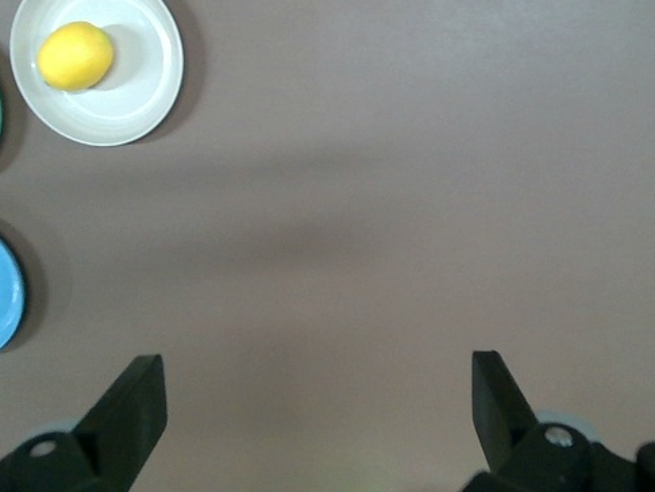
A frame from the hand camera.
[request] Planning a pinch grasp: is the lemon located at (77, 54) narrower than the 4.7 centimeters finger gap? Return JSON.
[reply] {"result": false}
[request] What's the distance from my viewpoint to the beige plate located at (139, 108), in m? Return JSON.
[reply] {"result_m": 0.59}
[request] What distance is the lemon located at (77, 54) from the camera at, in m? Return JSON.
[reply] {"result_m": 0.54}
